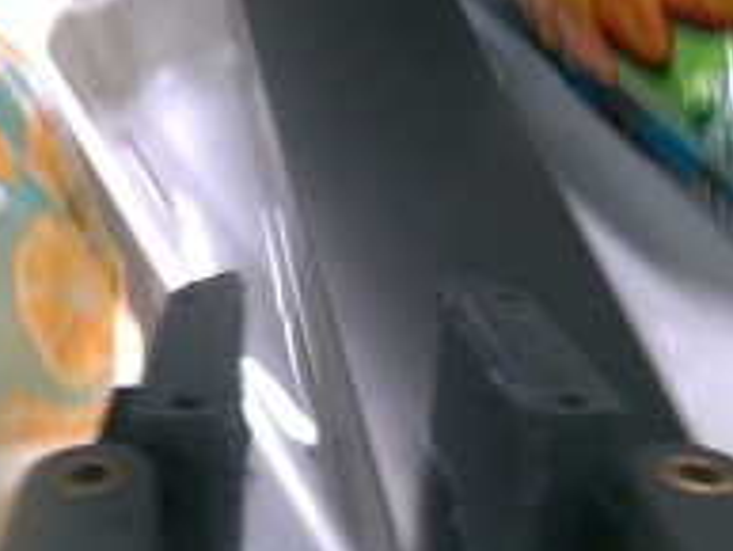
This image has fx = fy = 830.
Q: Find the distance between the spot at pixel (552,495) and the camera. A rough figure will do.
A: about 8 cm
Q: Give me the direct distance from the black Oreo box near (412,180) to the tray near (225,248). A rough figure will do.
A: about 7 cm
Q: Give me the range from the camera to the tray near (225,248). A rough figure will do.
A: about 22 cm
